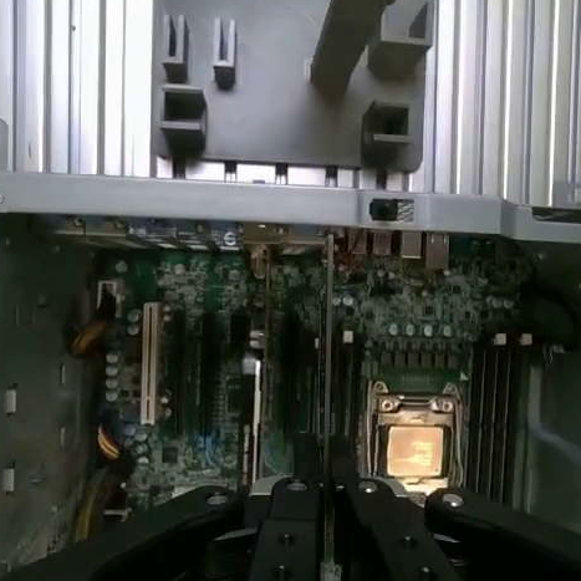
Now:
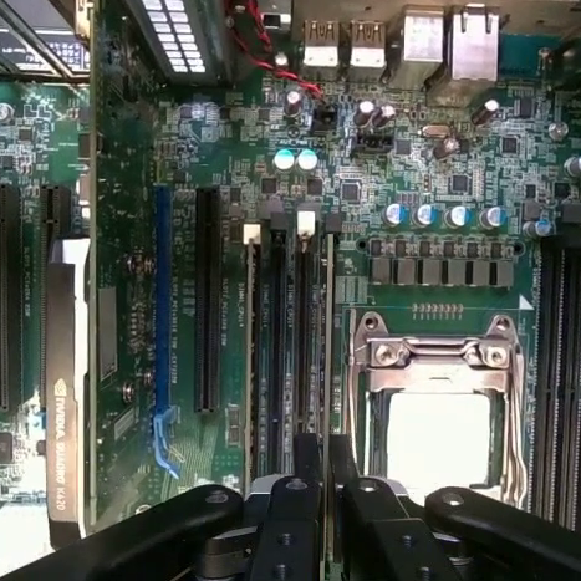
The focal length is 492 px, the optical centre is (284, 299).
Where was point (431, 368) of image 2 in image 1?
[411, 412]
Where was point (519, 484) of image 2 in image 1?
[458, 476]
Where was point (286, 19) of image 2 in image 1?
[341, 233]
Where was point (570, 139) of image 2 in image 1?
[489, 286]
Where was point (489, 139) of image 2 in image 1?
[445, 286]
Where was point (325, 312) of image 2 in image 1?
[354, 381]
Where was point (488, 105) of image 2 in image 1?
[444, 272]
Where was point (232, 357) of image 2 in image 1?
[301, 405]
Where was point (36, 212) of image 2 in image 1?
[197, 324]
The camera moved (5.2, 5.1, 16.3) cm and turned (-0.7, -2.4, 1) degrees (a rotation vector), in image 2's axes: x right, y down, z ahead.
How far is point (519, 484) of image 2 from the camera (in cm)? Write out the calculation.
In image 1: (458, 476)
Lens distortion: small
Corrected for the turn = (458, 476) rotated by (0.7, 2.4, -1) degrees = (484, 469)
Parallax in x = 484 - 519 = -35 px
Pixels from centre = 484 - 284 = 200 px
Depth = (focal length * move right - pixels from centre * move ahead) / parallax = (492 * 5.2 - 200 * 16.3) / (-35) = (2558.4 - 3260) / (-35) = -701.6 / (-35) = 20.0 cm
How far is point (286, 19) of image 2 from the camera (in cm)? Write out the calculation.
In image 1: (341, 233)
Lens distortion: small
Corrected for the turn = (341, 233) rotated by (0.7, 2.4, -1) degrees = (361, 225)
Parallax in y = 225 - 19 = 206 px
Pixels from centre = 225 - 299 = -74 px
Depth = (focal length * move down - pixels from centre * move ahead) / parallax = (492 * 5.1 - (-74) * 16.3) / 206 = (2509.2 - (-1206.2)) / 206 = 3715.4 / 206 = 18.0 cm
